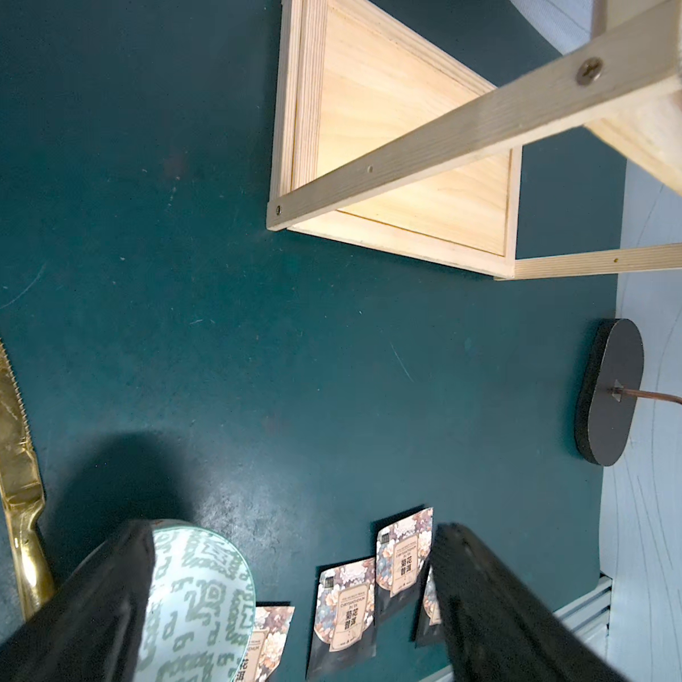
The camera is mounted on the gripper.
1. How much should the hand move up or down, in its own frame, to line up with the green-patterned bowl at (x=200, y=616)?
down 18.2 cm
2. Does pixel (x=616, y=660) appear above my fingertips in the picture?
no
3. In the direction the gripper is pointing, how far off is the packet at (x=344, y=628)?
12.7 cm
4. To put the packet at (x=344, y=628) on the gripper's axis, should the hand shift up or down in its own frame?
down
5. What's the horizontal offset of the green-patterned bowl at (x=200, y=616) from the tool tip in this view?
left 6.2 cm
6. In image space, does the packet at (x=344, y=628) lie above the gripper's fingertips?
no
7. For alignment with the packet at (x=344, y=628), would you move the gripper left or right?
right
